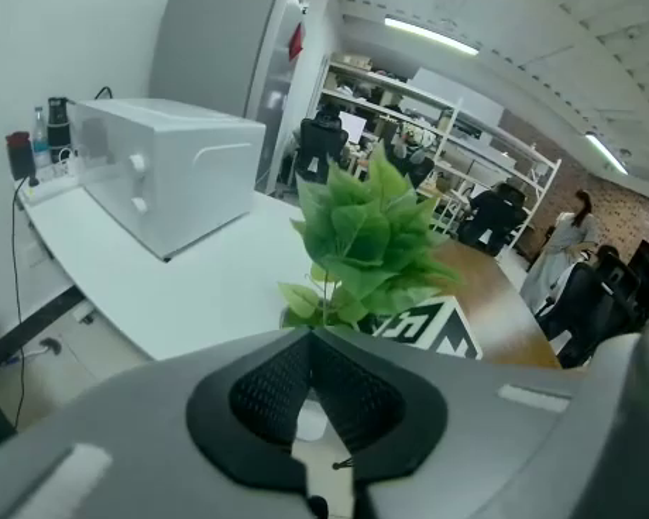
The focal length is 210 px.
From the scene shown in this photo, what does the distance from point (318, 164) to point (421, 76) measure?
2672 millimetres

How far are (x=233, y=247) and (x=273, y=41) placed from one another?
28.12 inches

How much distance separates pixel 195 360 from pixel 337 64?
3327 millimetres

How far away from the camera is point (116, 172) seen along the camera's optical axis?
280 millimetres

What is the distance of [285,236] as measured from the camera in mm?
558

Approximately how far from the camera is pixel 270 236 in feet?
1.758

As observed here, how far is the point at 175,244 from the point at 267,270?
193 millimetres

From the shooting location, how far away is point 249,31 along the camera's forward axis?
455 mm

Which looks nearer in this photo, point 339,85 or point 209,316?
point 209,316

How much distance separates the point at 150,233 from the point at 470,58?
13.067 ft

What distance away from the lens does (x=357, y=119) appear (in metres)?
2.368

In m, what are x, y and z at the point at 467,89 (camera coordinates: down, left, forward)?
(-2.769, -2.515, 2.560)

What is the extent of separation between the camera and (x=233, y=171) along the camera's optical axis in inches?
16.24

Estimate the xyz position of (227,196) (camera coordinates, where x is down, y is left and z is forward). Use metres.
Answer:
(-0.140, 0.221, 0.442)

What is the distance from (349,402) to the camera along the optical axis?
0.088 meters

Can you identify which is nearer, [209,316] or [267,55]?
[209,316]

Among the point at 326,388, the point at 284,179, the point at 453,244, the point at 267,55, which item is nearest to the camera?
the point at 326,388

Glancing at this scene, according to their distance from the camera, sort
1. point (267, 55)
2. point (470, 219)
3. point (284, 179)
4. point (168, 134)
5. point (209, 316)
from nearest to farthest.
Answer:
point (168, 134) → point (209, 316) → point (267, 55) → point (470, 219) → point (284, 179)

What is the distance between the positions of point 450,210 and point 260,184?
266.8 centimetres

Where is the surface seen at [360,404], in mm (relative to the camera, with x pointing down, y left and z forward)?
(59, -15, 81)

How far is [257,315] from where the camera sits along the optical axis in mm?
357

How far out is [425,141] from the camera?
1480 millimetres

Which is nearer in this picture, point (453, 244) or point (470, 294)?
point (470, 294)
